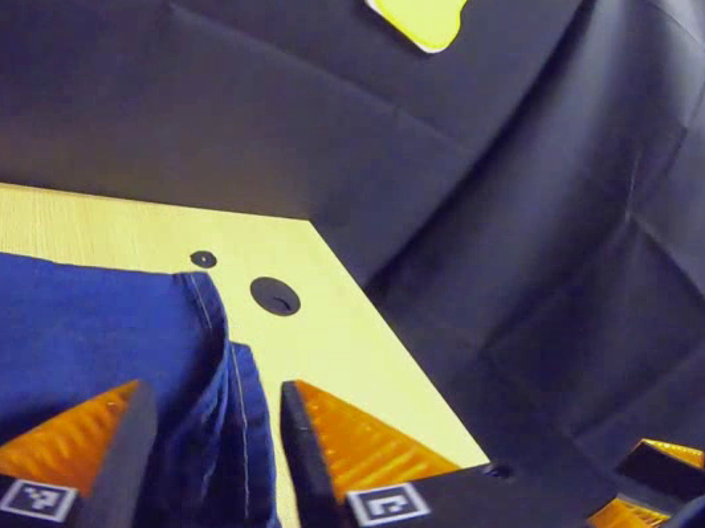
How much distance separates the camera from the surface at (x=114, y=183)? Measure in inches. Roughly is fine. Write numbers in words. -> Fourteen inches.
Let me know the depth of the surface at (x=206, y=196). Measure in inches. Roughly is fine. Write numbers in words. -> Sixteen inches.
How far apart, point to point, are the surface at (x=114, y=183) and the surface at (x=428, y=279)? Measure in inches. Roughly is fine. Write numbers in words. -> Twenty inches.
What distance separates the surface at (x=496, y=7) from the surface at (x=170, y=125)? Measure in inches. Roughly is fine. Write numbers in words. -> Fourteen inches.
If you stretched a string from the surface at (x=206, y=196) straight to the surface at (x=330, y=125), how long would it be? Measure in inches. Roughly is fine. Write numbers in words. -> Six inches.
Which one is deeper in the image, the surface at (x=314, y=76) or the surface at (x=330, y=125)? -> The surface at (x=330, y=125).
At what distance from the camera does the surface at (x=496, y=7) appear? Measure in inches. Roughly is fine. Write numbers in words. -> Fourteen inches.
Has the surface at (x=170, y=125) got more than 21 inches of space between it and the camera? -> No.
